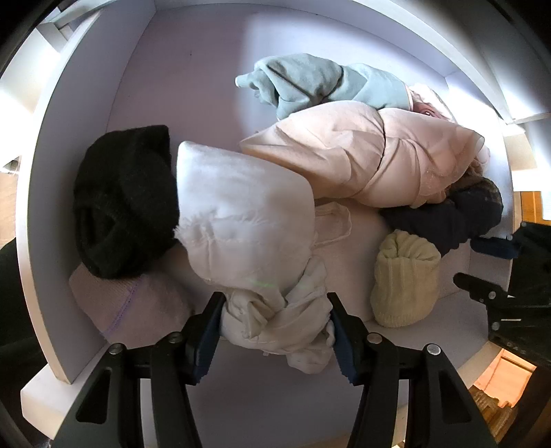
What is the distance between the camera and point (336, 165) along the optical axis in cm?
18.7

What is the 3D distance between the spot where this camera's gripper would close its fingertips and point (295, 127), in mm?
172

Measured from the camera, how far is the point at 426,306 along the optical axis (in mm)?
219

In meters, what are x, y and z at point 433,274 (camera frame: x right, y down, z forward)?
(0.208, 0.046, 0.213)

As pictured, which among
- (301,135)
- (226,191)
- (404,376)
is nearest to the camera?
(404,376)

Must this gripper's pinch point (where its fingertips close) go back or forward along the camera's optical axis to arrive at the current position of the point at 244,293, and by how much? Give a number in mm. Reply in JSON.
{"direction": "back", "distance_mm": 41}

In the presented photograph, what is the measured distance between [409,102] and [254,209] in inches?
11.68

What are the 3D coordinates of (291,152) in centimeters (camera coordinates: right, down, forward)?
(1.7, -8.1, 18.5)

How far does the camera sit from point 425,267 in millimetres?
210

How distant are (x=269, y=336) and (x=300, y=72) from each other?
28.2cm

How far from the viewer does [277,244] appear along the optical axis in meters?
0.096

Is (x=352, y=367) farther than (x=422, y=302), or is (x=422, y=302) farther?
(x=422, y=302)

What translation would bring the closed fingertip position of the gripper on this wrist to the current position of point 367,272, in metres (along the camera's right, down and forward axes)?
(0.129, 0.011, 0.136)

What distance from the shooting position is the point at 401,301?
0.219 meters

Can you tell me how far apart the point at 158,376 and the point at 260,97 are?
0.936 feet

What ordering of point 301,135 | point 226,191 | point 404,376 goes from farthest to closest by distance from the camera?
1. point 301,135
2. point 226,191
3. point 404,376

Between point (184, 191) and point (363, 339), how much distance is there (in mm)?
109

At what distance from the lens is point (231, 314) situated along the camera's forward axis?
0.303ft

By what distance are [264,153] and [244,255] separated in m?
0.128

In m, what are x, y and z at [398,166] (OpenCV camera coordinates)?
(0.144, -0.083, 0.201)

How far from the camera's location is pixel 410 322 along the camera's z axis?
0.224m

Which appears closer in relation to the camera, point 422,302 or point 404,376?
point 404,376

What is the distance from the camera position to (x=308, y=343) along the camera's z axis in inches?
3.85

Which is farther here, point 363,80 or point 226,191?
point 363,80

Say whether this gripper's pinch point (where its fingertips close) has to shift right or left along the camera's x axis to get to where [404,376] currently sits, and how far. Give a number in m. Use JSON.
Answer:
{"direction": "right", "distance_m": 0.055}

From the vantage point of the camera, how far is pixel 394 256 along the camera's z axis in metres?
0.230

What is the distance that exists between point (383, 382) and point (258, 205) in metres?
0.088
